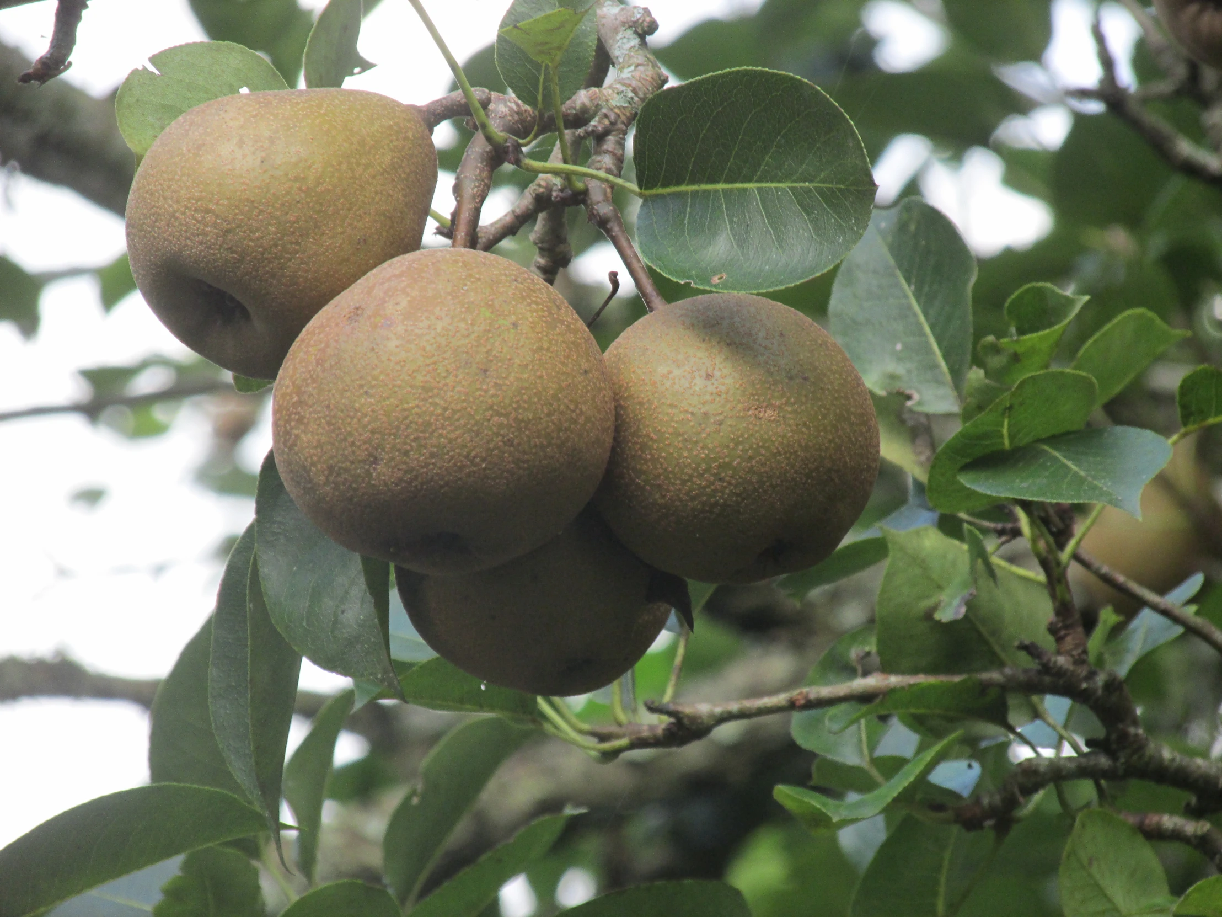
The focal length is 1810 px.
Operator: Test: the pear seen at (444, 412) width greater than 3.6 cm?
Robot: yes
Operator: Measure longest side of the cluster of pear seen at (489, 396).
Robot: roughly 17 cm
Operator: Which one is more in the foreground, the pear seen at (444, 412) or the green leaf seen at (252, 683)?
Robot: the pear
